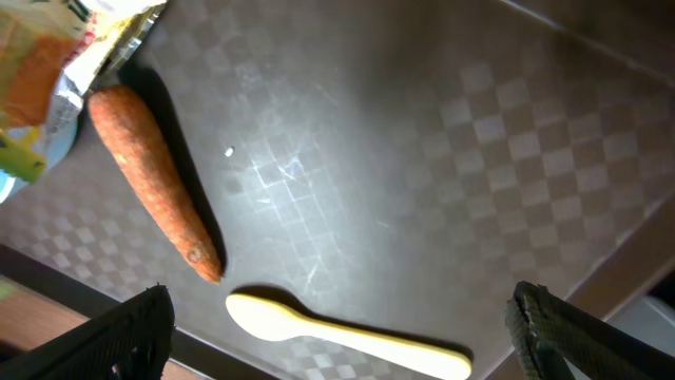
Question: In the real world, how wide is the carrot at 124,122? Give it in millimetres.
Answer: 23 mm

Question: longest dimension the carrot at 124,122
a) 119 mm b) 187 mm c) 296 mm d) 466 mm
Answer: a) 119 mm

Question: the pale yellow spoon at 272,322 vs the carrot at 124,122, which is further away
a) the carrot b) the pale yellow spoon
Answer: b) the pale yellow spoon

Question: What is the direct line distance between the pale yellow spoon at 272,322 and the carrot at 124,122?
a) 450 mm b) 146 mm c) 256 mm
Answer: b) 146 mm

